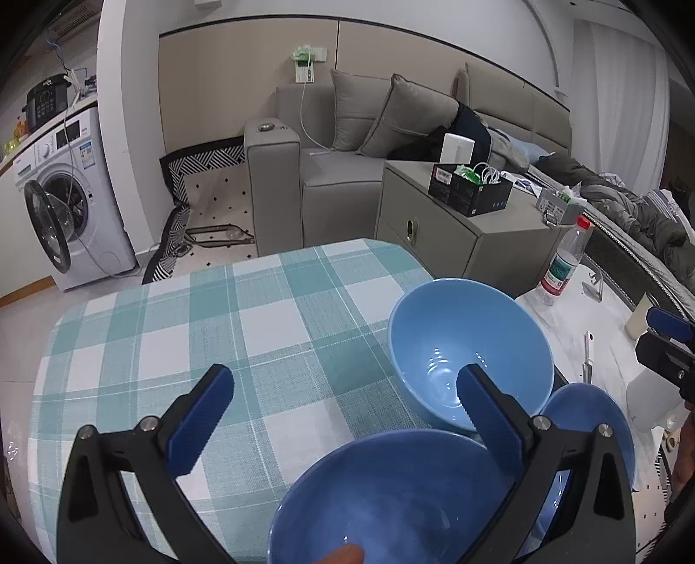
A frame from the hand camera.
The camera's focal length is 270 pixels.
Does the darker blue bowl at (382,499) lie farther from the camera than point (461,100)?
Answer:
Nope.
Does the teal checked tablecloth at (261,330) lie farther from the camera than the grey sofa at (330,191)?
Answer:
Nope.
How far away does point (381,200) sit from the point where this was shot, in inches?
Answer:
31.9 in.
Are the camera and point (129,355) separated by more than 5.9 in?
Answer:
Yep.
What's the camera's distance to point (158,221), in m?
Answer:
1.105 m.
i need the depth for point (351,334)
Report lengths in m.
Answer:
0.320 m.
